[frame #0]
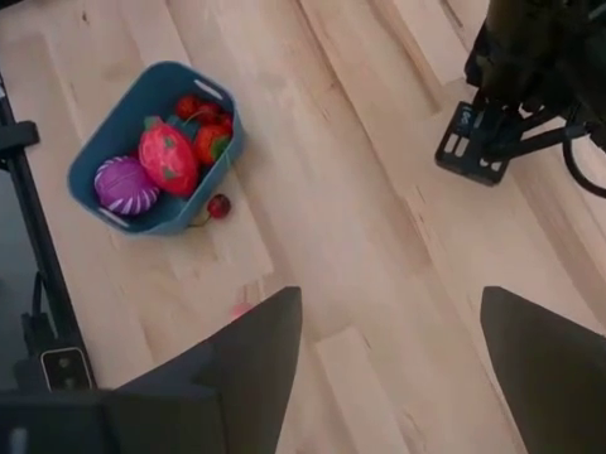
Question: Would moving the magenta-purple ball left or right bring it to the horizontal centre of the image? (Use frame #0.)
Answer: right

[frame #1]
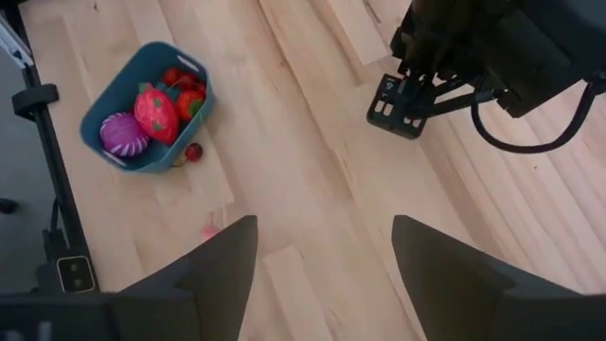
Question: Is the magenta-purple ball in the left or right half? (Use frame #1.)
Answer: left

